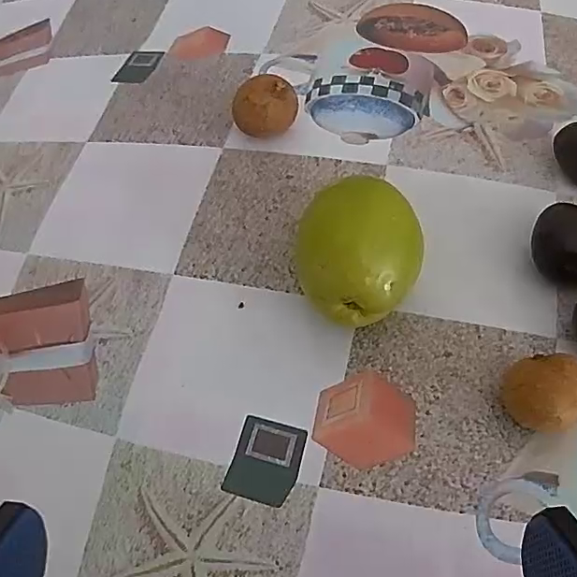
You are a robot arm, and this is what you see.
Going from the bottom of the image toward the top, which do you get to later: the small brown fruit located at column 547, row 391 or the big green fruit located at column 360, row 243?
The big green fruit
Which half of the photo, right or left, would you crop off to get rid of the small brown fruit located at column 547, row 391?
Right
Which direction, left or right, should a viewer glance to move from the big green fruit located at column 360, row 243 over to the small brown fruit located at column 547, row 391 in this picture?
Right
